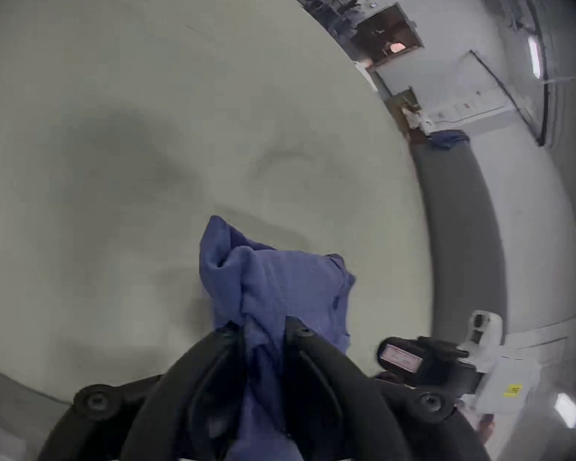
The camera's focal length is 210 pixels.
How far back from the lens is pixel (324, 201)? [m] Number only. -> 0.355
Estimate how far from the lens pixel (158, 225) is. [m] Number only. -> 0.162
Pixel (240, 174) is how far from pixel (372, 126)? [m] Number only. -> 0.715
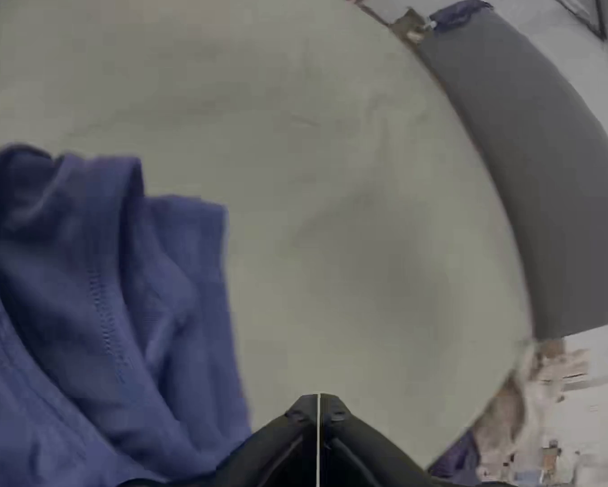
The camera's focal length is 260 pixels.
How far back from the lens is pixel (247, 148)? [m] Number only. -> 0.167
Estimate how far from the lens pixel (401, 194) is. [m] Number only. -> 0.279
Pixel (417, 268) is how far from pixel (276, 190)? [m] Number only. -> 0.167
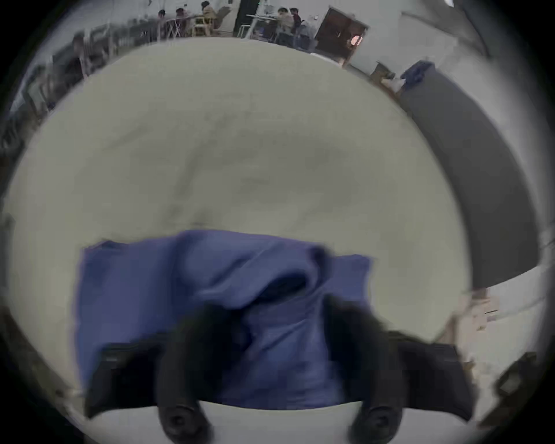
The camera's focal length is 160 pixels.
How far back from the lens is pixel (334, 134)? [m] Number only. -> 0.270
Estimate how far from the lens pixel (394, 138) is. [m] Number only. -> 0.414
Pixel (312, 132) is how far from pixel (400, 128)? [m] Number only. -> 0.621
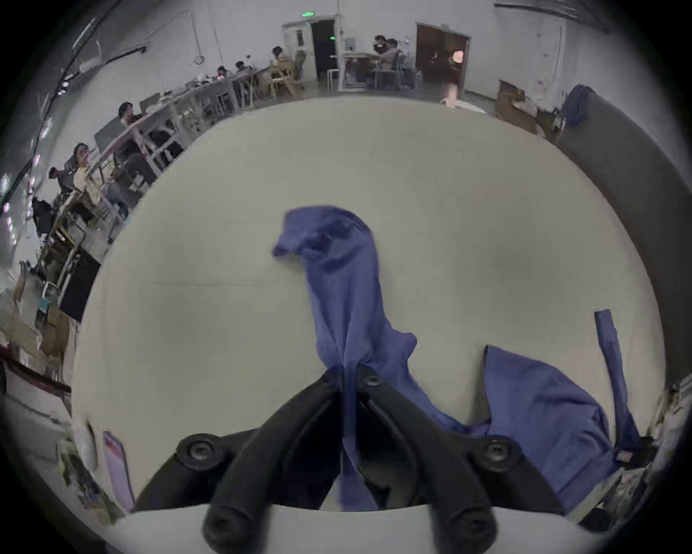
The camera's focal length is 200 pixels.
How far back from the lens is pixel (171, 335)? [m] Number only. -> 0.209
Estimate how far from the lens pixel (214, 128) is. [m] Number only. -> 0.707
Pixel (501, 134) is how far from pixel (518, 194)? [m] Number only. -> 0.526
